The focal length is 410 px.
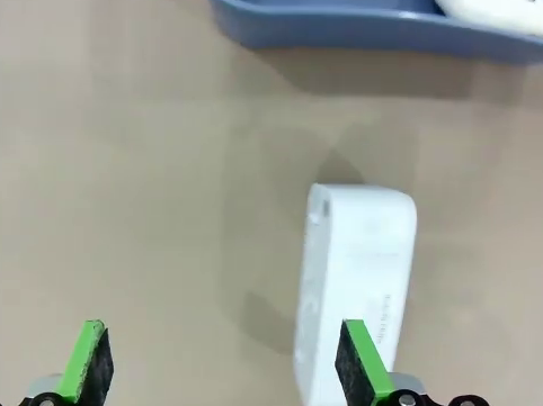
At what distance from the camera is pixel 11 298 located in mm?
255

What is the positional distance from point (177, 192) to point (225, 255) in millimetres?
52

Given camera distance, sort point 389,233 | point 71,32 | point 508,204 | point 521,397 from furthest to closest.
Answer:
point 521,397 → point 508,204 → point 71,32 → point 389,233

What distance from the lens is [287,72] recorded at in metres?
0.251

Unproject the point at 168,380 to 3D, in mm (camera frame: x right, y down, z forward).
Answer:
(-75, 129, 272)

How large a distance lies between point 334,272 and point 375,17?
12.2cm

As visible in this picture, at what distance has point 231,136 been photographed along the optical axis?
0.835ft

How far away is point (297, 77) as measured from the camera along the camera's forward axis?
252 mm

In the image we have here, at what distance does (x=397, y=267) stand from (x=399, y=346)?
0.121 m

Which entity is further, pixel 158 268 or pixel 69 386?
pixel 158 268

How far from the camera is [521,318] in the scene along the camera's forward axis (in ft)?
0.955

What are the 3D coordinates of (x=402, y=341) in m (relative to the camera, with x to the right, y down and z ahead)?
(0.099, 0.102, 0.282)

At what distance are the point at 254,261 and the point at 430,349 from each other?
15.5 cm

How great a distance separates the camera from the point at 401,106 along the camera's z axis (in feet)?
0.844

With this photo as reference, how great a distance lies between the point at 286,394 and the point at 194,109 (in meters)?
0.212

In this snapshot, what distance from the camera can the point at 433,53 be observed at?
249 millimetres

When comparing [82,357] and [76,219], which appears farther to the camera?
[76,219]

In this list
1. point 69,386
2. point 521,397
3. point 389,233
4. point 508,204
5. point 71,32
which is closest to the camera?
point 69,386

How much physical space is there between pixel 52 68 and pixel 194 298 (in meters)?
0.186

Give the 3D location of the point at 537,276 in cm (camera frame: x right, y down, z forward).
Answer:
(22.3, 5.8, 28.7)

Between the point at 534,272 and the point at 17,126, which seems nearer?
the point at 17,126

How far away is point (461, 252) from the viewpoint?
276mm

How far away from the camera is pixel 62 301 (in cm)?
25.8
